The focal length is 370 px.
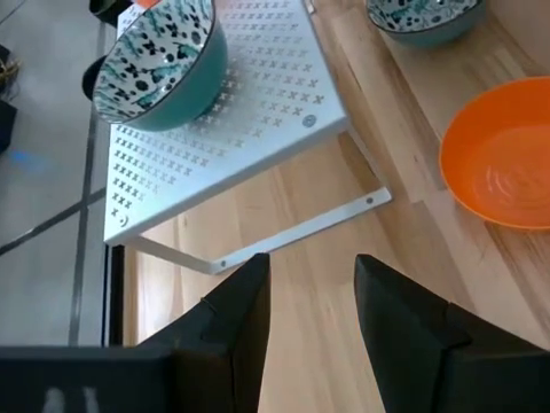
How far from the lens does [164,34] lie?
0.306 metres

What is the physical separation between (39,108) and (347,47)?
346.3 cm

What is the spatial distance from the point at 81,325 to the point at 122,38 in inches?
72.66

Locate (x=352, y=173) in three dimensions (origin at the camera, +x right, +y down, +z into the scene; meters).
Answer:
(0.078, -0.033, 0.374)

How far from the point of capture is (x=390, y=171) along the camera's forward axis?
35.4 centimetres

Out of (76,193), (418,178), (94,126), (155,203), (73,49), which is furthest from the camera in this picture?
(73,49)

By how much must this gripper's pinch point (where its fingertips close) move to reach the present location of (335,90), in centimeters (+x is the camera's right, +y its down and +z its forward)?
(2.6, -9.6, 13.2)

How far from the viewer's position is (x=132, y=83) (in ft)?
1.009

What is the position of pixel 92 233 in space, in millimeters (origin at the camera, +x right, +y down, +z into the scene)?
(-1004, 149, 2059)

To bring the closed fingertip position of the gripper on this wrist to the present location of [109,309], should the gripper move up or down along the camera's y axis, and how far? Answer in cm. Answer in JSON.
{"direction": "down", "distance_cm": 10.6}

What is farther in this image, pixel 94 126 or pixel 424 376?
pixel 94 126

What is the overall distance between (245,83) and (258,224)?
16.8cm

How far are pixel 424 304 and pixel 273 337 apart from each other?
0.296 metres

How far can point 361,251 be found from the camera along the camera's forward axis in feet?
1.106

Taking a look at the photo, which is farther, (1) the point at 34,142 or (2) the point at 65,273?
(1) the point at 34,142

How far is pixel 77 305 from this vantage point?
1880mm

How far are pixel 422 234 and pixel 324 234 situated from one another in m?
0.092

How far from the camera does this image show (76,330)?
180.9 centimetres

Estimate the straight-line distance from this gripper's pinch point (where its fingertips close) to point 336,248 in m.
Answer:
0.247

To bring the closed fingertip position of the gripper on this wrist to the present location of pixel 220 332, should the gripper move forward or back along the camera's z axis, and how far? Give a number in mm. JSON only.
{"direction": "back", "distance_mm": 48}

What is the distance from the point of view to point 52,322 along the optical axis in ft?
6.329

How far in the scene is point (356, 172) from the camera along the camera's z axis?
372 mm

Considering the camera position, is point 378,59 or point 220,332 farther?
point 378,59

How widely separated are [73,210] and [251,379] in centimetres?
248.3

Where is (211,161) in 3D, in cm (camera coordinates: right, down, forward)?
(-4.6, -3.3, 27.4)

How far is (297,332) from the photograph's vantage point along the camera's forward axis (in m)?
0.339

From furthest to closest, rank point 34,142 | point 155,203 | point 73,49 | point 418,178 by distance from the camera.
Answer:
point 73,49
point 34,142
point 418,178
point 155,203
